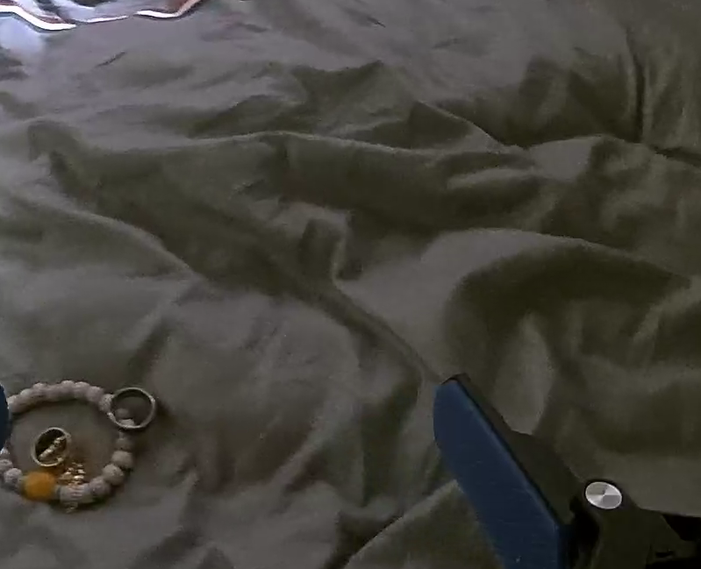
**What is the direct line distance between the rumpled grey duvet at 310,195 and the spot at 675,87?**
11.7 inches.

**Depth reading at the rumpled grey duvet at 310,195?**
10.7 inches.

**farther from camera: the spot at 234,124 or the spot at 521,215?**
The spot at 234,124.

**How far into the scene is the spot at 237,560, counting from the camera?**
7.0 inches.

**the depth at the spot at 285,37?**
14.3 inches.

